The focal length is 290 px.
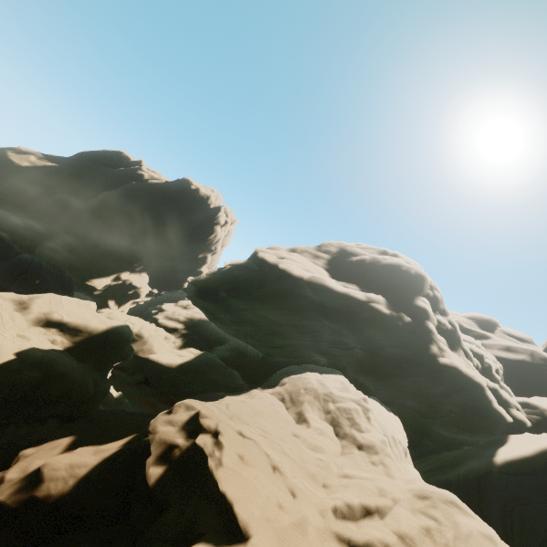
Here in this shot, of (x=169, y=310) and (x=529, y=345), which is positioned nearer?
(x=169, y=310)

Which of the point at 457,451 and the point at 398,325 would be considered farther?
the point at 457,451

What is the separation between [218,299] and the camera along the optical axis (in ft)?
77.4

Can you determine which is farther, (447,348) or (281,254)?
(447,348)

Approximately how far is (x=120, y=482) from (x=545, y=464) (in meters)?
29.1

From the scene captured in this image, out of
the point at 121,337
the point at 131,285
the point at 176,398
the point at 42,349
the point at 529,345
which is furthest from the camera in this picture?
the point at 529,345

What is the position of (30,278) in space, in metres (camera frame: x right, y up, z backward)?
(-28.69, -0.51, -35.11)

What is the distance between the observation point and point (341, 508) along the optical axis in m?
7.85

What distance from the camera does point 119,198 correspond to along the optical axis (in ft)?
158

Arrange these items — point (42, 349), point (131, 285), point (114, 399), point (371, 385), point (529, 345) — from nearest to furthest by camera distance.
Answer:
1. point (42, 349)
2. point (114, 399)
3. point (371, 385)
4. point (131, 285)
5. point (529, 345)

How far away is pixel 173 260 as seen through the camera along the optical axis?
58.2m

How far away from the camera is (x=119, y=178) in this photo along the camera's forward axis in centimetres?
5613

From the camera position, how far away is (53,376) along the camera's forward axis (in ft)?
60.9

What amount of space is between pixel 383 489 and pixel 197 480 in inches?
213

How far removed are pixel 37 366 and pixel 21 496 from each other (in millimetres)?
13047

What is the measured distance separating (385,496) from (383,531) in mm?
1211

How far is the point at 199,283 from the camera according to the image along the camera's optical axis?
23.1 metres

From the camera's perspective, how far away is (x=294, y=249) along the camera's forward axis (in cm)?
2835

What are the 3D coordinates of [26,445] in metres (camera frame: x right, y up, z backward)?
(-8.03, -5.57, -9.79)

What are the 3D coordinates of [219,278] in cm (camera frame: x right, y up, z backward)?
(-412, -41, -2258)

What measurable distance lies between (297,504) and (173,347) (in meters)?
38.0

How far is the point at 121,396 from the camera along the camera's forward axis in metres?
28.9

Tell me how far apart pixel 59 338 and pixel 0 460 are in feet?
47.0
